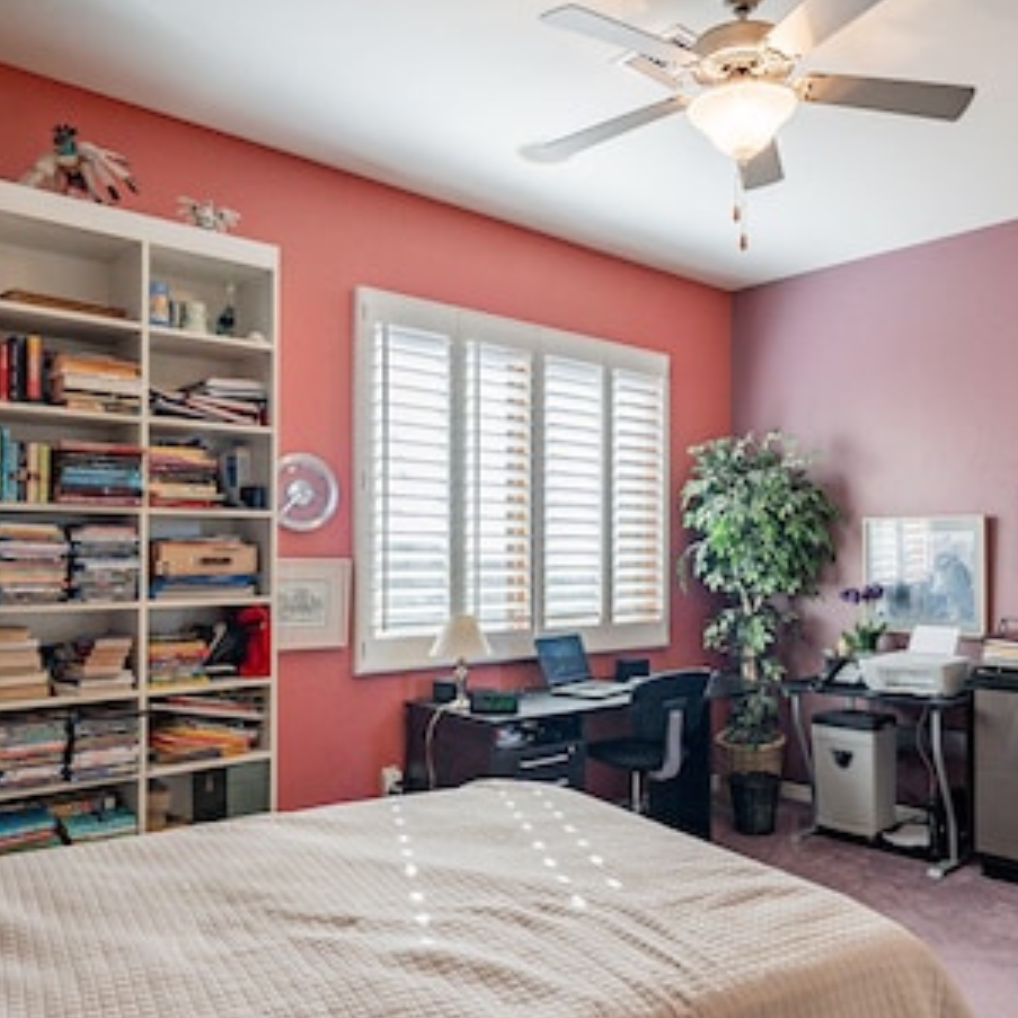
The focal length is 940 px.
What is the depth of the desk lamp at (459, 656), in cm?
368.2
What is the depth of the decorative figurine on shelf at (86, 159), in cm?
280.9
